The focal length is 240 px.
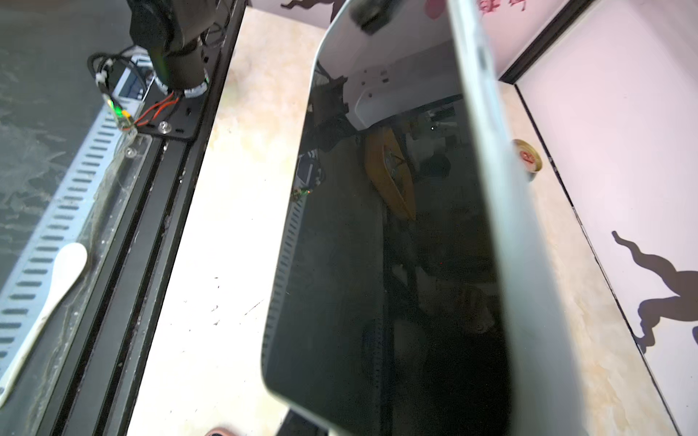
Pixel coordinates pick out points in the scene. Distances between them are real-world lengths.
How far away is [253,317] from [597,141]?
739mm

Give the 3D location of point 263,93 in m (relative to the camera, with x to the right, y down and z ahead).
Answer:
(-0.132, -0.186, 0.420)

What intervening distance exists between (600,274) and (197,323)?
657 millimetres

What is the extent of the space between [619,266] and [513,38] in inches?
21.95

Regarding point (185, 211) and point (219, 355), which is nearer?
point (219, 355)

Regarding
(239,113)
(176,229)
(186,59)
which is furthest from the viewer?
(239,113)

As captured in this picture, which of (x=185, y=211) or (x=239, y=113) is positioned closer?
(x=185, y=211)

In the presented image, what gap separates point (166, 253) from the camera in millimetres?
278

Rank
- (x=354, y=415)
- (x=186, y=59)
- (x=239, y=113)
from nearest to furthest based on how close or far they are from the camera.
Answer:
(x=354, y=415) < (x=186, y=59) < (x=239, y=113)

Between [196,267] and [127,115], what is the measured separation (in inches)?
8.38

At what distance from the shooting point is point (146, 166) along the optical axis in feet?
1.025

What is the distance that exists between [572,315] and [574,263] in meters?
0.098

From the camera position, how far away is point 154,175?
31.7 cm

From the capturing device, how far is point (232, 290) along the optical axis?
0.919ft

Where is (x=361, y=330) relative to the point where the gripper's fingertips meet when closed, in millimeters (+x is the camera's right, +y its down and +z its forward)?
(7, -8, -3)

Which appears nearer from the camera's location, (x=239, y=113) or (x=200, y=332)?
(x=200, y=332)

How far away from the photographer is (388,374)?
0.108m

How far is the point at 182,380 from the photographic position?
236mm

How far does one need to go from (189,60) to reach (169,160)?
12.7cm

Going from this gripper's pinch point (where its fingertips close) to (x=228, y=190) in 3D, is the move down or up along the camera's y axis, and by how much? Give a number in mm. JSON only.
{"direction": "up", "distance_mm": 76}

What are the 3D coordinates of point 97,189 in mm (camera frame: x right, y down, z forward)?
(-282, -22, 284)

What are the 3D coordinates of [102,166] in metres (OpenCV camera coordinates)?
(-0.288, -0.048, 0.296)

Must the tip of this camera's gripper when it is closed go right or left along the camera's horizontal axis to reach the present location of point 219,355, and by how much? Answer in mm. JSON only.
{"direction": "left", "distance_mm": 125}

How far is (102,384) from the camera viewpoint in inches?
8.71

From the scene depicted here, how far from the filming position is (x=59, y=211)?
26.4 cm

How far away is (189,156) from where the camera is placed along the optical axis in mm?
340

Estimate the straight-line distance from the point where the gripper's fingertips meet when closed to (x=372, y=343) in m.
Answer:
0.021
